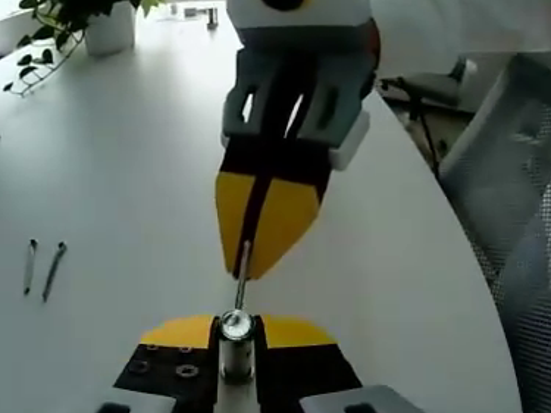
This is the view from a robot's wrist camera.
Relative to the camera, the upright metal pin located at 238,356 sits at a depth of 122 mm.
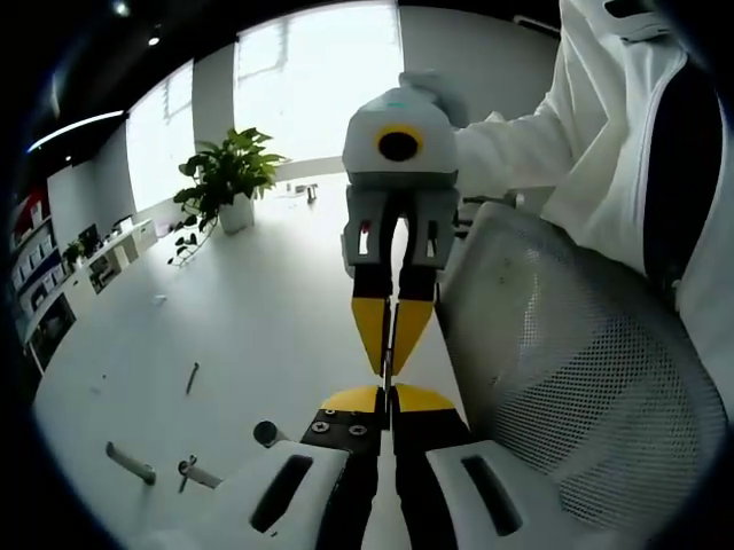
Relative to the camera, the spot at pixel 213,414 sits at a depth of 187 mm.
